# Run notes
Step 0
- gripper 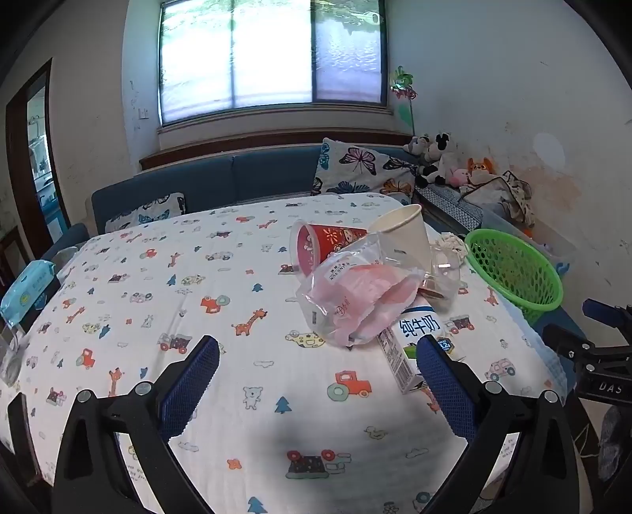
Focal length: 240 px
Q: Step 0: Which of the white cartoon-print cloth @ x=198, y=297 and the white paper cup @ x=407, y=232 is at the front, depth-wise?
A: white paper cup
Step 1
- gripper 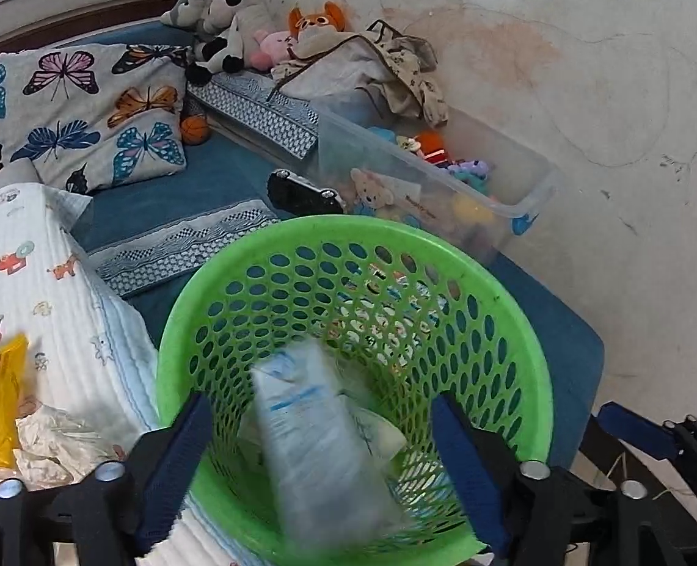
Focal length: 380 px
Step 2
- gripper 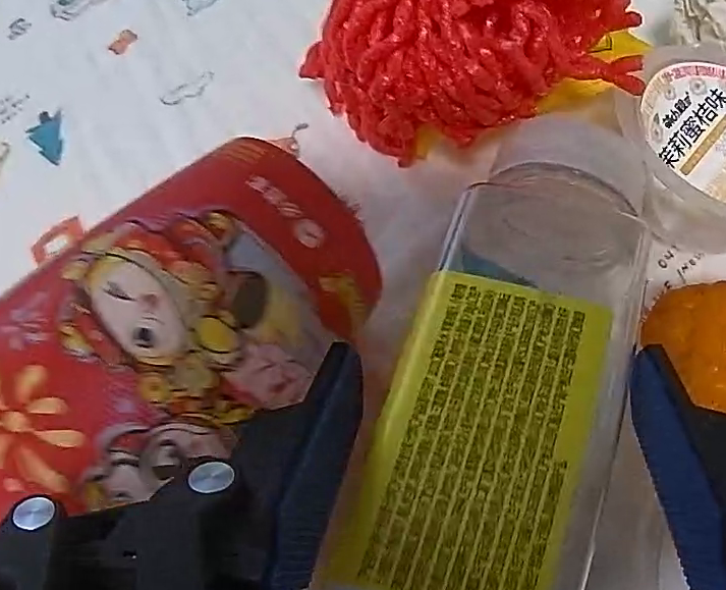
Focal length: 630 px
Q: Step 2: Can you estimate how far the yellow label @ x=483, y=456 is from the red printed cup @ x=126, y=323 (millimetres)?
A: 65
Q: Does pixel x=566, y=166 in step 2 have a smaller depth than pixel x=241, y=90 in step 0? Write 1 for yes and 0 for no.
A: 1
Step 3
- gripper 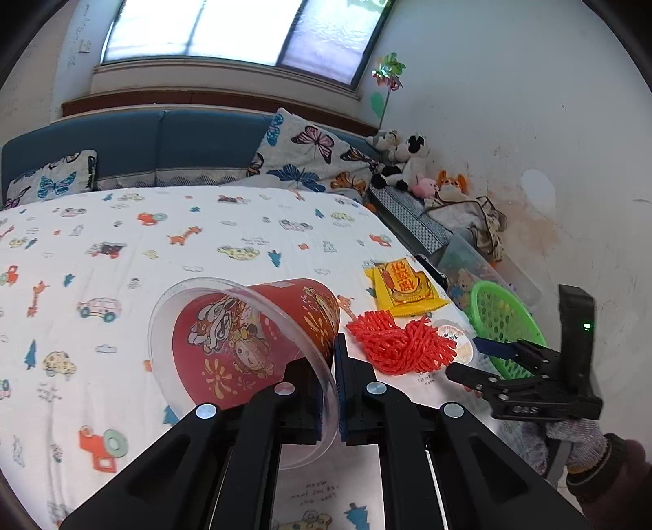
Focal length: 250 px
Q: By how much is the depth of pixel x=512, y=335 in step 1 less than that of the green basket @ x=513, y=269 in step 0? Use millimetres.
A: 199
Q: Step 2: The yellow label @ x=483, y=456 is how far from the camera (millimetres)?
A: 100
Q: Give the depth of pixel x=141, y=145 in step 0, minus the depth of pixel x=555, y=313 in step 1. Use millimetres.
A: 522
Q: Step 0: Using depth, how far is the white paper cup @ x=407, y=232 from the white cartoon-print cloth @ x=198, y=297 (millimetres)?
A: 302
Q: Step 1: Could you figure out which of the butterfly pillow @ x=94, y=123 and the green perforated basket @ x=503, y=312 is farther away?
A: butterfly pillow
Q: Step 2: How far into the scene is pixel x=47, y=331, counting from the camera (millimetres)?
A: 103
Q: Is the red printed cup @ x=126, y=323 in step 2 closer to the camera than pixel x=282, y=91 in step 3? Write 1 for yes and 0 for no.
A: 1
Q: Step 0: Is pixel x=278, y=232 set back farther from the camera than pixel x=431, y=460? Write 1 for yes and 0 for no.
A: 1
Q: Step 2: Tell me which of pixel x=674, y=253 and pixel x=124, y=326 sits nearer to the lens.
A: pixel x=124, y=326
